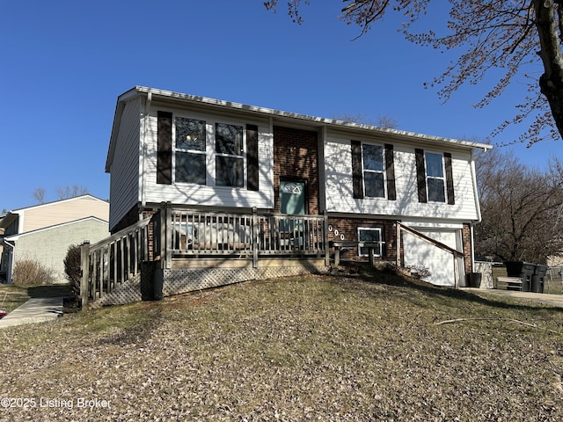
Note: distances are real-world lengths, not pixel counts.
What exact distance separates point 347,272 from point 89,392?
6953 millimetres

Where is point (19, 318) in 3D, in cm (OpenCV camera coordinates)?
(-511, 211, 823)

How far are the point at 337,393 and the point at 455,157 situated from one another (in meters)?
13.4

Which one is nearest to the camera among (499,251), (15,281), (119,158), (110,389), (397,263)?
(110,389)

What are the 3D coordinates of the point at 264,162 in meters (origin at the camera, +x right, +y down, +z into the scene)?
(-0.50, -1.41, 12.17)

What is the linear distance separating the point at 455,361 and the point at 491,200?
27360 mm

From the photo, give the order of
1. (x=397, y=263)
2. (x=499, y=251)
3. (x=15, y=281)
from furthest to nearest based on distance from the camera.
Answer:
(x=499, y=251) → (x=15, y=281) → (x=397, y=263)

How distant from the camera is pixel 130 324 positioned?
21.1ft

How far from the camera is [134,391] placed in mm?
4121

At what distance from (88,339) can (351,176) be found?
31.7 ft

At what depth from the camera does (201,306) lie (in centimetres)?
715

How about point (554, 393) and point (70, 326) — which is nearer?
point (554, 393)

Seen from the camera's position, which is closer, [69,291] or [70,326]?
[70,326]

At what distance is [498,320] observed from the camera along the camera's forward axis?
7.36 m

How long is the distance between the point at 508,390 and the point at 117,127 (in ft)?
47.1

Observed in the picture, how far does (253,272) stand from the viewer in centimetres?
916

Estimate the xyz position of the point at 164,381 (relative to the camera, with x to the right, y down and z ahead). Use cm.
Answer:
(-121, 177, 439)

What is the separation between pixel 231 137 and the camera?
11.9 m

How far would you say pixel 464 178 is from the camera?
1579 cm

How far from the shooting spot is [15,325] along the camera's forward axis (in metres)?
7.32

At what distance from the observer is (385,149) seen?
1440 centimetres

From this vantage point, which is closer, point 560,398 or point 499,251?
point 560,398

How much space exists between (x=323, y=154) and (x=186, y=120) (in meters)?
4.40
